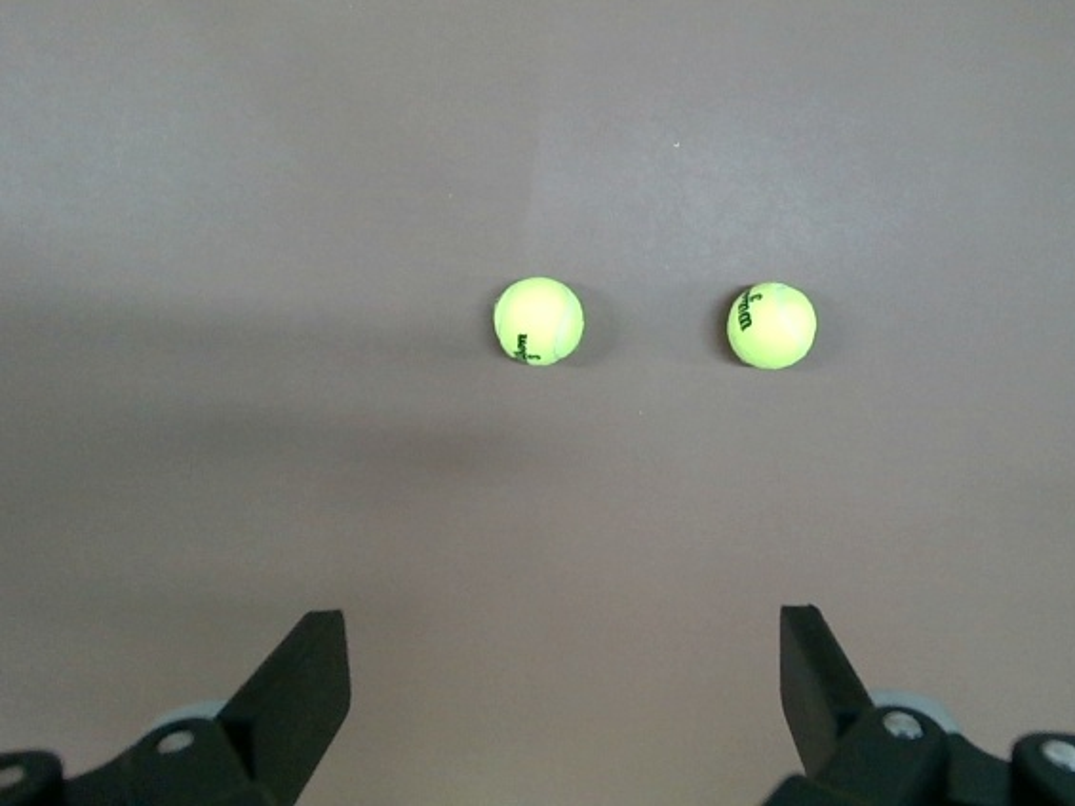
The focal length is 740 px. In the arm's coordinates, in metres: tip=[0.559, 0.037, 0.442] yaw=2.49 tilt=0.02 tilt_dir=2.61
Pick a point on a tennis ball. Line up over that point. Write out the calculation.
Tennis ball: pixel (539, 312)
Where the gripper would land: (585, 364)
Gap right in the picture ≈ -0.032 m
Gap up in the picture ≈ 0.046 m
Picture right, in the arm's axes = (cos(yaw), sin(yaw)) = (cos(2.49), sin(2.49)) = (-0.795, 0.606)
Picture up, in the arm's axes = (-sin(yaw), cos(yaw)) = (-0.606, -0.795)
Move = gap right × picture right + gap up × picture up = -0.032 × (-0.795, 0.606) + 0.046 × (-0.606, -0.795) = (-0.002, -0.056) m
New position = tip + move = (0.559, 0.037) + (-0.002, -0.056) = (0.557, -0.019) m
Length of the move = √((-0.002)² + (-0.056)²) = 0.056 m
Lined up to begin with (within 0.02 m)? 0.056 ≥ 0.02, so no
